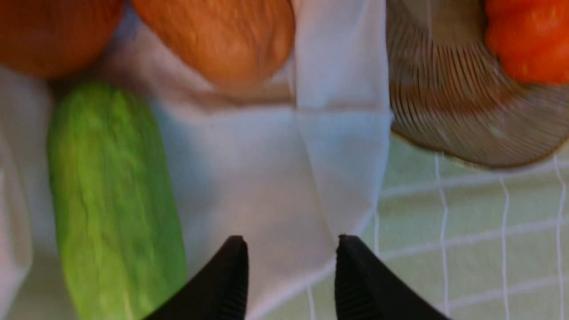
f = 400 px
Estimate the camera's range to pixel (418, 112). Tell me briefly. 9.8 in or so.
Estimate the camera's range to pixel (151, 230). Tell me briefly. 6.5 in or so.
Estimate the camera's range to pixel (341, 143). Tell me briefly. 7.5 in or so.
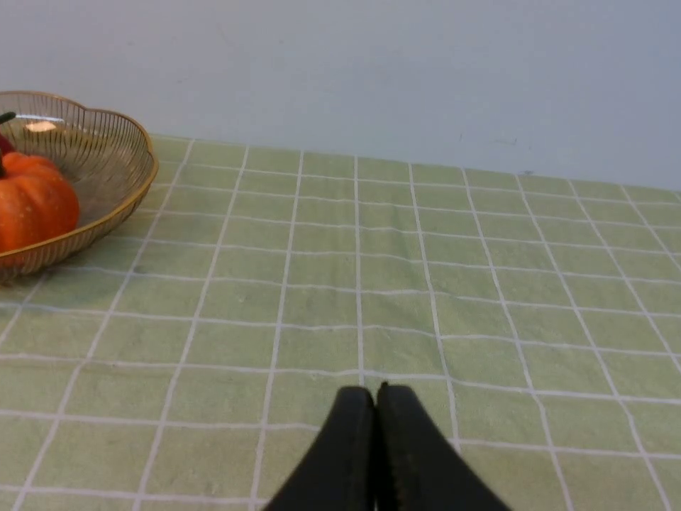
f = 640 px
Estimate the camera's range to pixel (17, 332). Tell me briefly. 13.2 in or so.
Estimate the camera's range to pixel (401, 477). Tell me briefly. 3.2 in or so.
Estimate the camera's range to pixel (542, 276). Tell me briefly. 16.7 in or so.
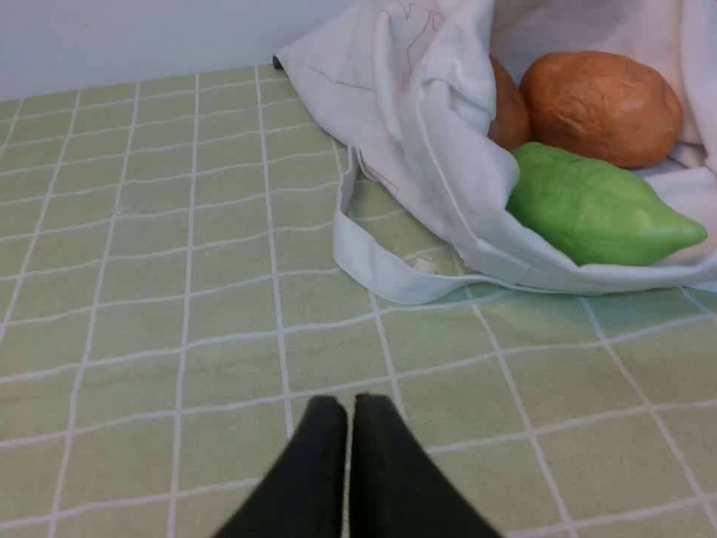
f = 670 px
Estimate the camera's range to pixel (78, 125). Tell me briefly. 19.2 in or so.
Estimate the camera's range to pixel (213, 281). Tell me briefly. 13.7 in or so.
Estimate the camera's range to pixel (220, 415). Tell me briefly. 11.1 in or so.
